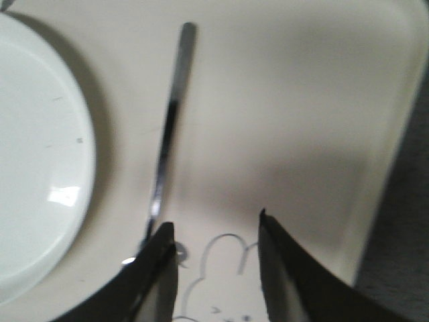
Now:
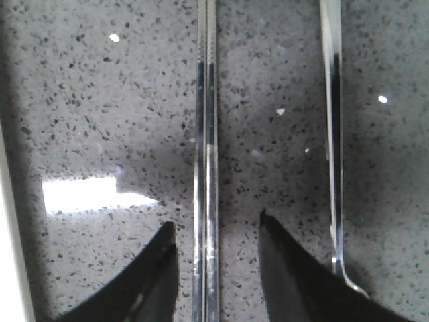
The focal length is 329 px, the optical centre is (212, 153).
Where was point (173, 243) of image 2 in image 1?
on the gripper
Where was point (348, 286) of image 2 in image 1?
on the gripper
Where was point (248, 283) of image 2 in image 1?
out of view
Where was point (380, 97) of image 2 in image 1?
out of view
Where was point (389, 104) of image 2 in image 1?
out of view
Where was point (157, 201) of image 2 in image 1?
out of view
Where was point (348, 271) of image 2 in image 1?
out of view
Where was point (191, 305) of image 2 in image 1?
out of view
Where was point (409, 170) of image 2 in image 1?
out of view
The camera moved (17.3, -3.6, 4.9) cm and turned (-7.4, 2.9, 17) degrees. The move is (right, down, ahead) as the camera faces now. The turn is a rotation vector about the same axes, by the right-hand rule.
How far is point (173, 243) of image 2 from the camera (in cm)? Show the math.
Match in image 1: it moves with the camera, so can't triangulate
Estimated depth ≈ 9.9 cm
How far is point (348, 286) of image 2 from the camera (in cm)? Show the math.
Match in image 1: it moves with the camera, so can't triangulate
Estimated depth ≈ 7.3 cm
